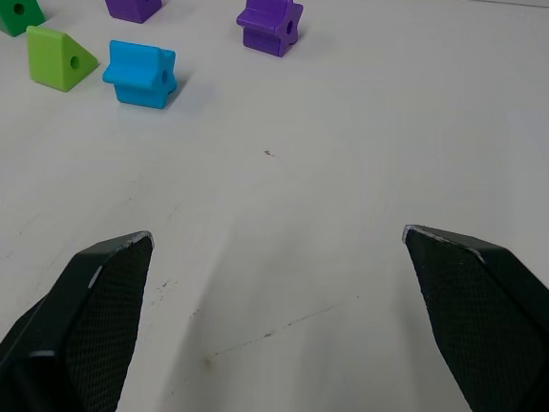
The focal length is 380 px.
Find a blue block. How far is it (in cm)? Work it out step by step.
Pixel: (140, 73)
Opposite edges: (106, 69), (175, 80)
Size in pixels = √((175 − 106)² + (80 − 69)²) = 70 px
True size ≈ 3.7 cm
Depth = focal length × true size ÷ size in pixels = 380 × 3.7 ÷ 70 = 20.1 cm
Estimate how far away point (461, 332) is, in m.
0.078
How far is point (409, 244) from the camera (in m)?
0.101
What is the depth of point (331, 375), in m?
0.122
